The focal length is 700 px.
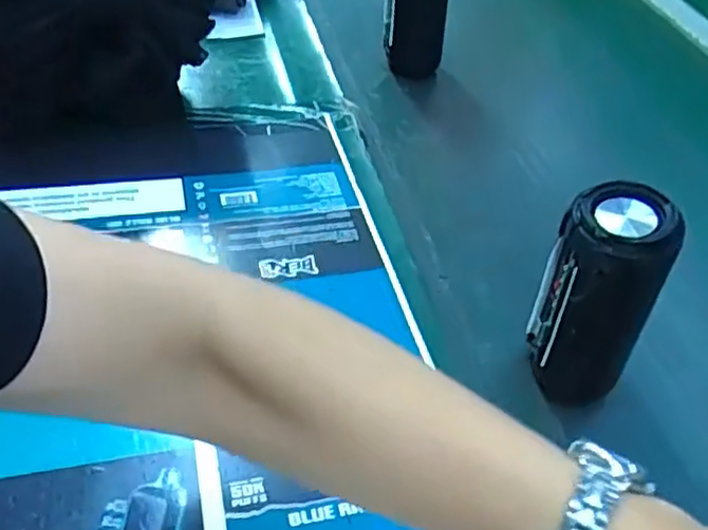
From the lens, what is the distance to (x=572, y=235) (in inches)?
15.52

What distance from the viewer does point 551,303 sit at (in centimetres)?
43.1

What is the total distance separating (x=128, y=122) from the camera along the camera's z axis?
0.59m

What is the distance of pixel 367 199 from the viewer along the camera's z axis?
1.903ft

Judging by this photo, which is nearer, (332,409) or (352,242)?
(332,409)

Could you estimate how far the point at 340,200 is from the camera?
1.865 feet

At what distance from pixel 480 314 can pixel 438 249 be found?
0.06m

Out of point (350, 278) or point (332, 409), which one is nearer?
point (332, 409)

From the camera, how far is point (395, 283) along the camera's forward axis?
0.52m

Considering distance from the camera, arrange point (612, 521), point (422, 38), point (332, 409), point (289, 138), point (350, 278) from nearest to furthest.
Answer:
point (612, 521) < point (332, 409) < point (350, 278) < point (289, 138) < point (422, 38)

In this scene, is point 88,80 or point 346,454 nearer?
point 346,454

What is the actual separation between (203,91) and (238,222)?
0.18 m

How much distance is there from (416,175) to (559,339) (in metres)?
0.27

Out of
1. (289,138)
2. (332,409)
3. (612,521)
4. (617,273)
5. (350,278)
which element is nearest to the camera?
(612,521)

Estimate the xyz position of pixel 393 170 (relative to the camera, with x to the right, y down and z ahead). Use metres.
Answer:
(0.034, -0.082, 0.604)

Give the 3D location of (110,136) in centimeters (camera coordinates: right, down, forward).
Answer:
(-21.0, -11.1, 60.1)

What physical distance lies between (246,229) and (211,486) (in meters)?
0.22

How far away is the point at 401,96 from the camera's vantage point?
0.70 m

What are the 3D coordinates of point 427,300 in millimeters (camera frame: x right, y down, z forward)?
(55, 26, 522)

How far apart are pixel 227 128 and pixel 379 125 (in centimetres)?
14.0

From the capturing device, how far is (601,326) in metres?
0.41

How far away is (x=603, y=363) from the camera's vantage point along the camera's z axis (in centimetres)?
43.6

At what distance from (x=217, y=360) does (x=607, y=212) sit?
0.772 feet
